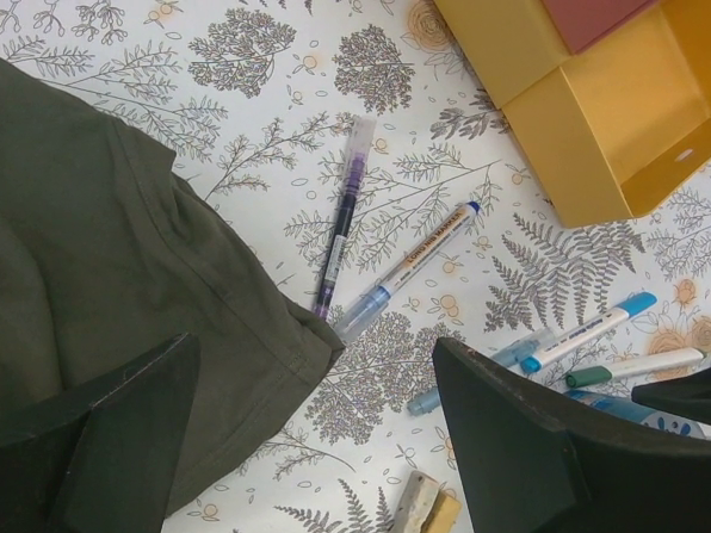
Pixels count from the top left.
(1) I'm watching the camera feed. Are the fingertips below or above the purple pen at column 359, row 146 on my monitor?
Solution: below
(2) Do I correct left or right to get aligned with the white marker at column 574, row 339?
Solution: right
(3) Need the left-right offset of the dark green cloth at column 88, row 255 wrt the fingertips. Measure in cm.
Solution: left by 12.3 cm
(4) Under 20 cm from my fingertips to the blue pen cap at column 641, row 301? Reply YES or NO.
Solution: NO
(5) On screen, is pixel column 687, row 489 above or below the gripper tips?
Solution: below
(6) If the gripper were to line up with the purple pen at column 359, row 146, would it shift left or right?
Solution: right
